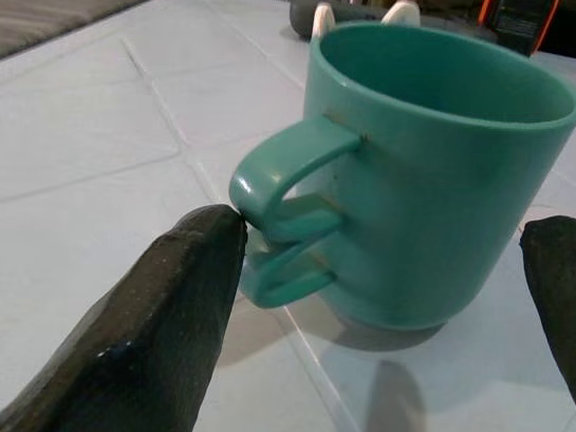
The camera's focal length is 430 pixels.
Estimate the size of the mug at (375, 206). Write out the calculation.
Physical size ~ 11.0 cm
Edge pixels: (327, 302), (463, 36)
Size in pixels = sqrt((463 - 327)**2 + (302 - 36)**2) = 299 px
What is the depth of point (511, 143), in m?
0.100
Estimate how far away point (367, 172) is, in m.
0.109
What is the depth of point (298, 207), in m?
0.111
